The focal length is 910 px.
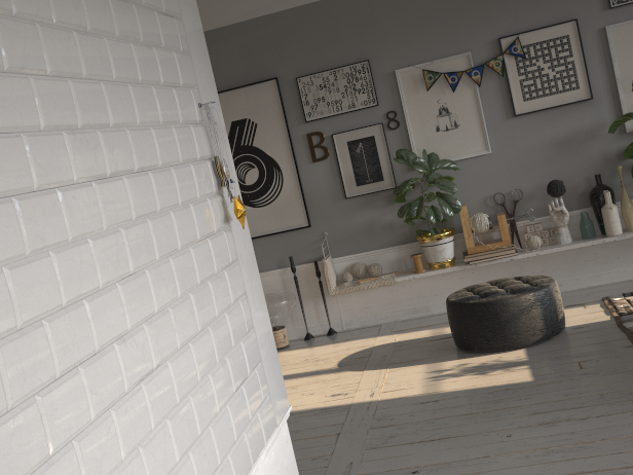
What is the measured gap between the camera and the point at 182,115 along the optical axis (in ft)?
9.21

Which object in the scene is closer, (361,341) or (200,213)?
(200,213)

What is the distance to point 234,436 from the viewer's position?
2.70 m

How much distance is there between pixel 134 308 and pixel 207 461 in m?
0.53

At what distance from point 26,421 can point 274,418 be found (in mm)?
1660

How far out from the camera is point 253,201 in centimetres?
744

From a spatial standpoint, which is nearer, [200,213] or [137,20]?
[137,20]

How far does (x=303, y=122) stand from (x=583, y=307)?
2548 mm

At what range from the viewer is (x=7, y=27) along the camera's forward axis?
70.1 inches

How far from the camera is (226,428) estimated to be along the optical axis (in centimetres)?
262

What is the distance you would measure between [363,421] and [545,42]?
3445 mm

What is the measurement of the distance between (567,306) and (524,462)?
2.83 meters

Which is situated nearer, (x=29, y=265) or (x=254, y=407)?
(x=29, y=265)

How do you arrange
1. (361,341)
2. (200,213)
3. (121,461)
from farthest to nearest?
(361,341) → (200,213) → (121,461)

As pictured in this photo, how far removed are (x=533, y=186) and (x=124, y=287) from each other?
5.45 m

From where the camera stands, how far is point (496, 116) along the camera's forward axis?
278 inches

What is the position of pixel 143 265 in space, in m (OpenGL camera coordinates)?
(-0.43, -0.07, -2.25)

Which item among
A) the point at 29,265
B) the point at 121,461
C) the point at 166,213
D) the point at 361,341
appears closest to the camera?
the point at 29,265

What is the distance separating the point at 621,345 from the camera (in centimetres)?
539

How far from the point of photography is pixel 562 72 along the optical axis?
6.94 m

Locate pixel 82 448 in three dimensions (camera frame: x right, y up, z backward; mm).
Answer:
(-454, -411, -1747)

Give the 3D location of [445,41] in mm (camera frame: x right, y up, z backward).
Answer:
(988, 1506, -7055)

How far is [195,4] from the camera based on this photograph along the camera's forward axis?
3.23m
